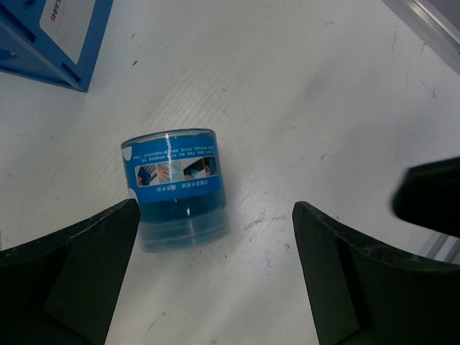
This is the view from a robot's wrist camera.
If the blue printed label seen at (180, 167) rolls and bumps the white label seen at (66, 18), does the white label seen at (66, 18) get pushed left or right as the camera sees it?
left
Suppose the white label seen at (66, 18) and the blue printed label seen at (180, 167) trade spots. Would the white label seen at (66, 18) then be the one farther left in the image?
no
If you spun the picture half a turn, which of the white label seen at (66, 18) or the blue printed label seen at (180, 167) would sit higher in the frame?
the blue printed label
